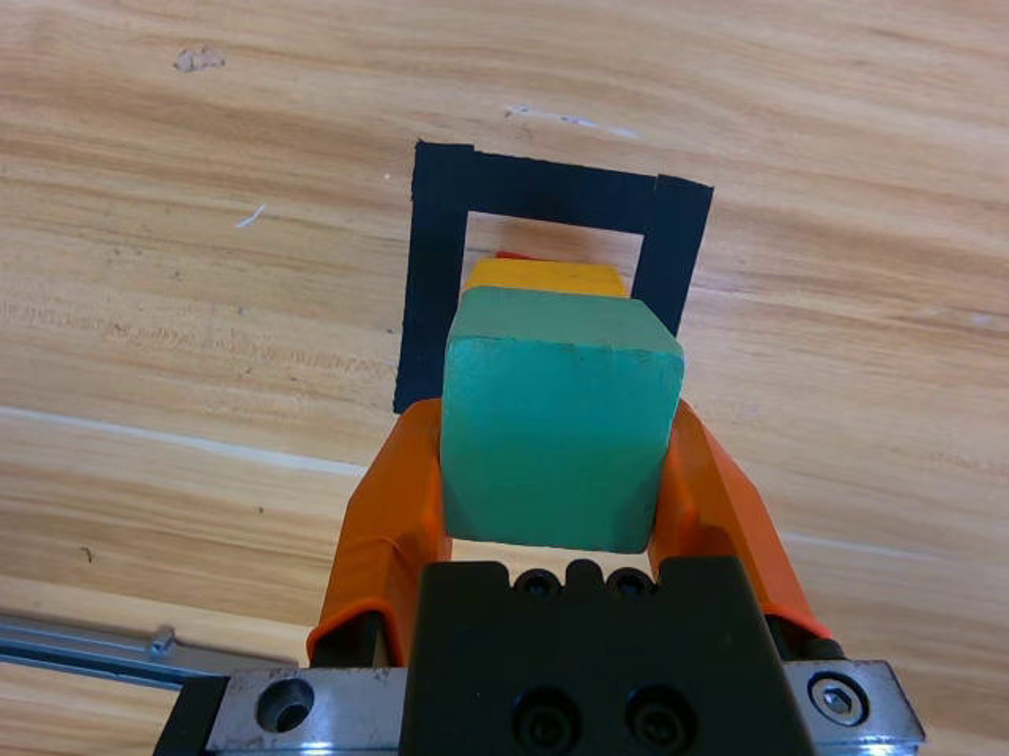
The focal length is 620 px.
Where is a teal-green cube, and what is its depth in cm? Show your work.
Position in the image: (562, 381)
Edge pixels: (443, 410), (669, 429)
Size in pixels = √((669 - 443)² + (429 - 410)²) = 227 px
Actual size ≈ 4.0 cm
Distance from the camera = focal length × actual size / size in pixels = 620 × 4.0 / 227 = 10.9 cm
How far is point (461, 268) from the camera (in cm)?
22.7
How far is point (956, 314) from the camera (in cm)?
22.0
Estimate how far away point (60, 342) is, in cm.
24.9
